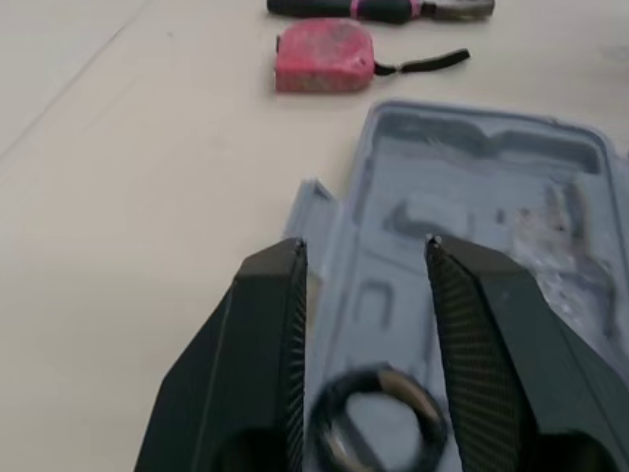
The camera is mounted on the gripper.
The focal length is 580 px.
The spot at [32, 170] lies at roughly 290 mm from the camera.
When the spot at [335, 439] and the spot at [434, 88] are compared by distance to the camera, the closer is the spot at [335, 439].
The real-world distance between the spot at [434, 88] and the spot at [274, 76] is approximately 94 mm.
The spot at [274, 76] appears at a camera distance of 327 mm.
